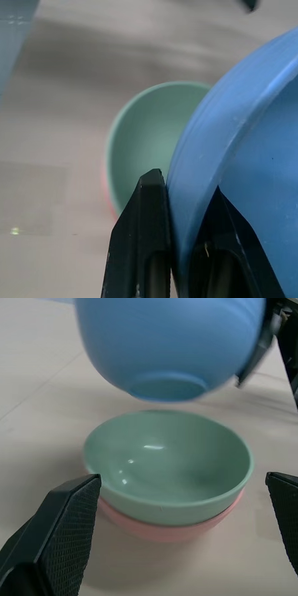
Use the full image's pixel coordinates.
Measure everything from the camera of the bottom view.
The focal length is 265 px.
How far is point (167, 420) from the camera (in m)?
0.27
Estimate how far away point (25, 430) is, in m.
0.32
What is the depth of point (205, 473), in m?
0.25
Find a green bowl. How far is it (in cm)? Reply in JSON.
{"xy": [170, 465], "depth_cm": 26.9}
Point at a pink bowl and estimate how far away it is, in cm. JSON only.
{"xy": [167, 528], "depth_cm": 18.0}
